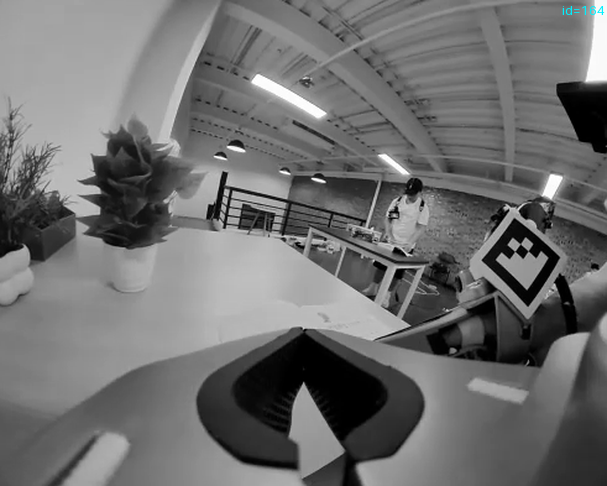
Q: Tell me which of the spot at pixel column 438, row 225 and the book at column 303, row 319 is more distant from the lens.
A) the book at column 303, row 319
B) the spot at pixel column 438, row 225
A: B) the spot at pixel column 438, row 225
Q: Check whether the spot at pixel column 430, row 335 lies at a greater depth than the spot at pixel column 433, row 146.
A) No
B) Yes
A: A) No
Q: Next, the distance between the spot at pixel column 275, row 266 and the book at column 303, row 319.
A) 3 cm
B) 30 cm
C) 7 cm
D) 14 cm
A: B) 30 cm
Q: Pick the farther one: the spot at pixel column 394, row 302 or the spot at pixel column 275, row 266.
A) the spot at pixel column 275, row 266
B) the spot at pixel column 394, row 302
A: B) the spot at pixel column 394, row 302
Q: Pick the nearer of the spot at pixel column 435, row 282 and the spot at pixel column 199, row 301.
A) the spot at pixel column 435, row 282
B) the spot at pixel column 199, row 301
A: B) the spot at pixel column 199, row 301
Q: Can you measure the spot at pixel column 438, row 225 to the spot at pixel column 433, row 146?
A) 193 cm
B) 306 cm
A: A) 193 cm
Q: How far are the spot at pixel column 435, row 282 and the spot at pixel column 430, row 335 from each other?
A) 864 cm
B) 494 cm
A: B) 494 cm
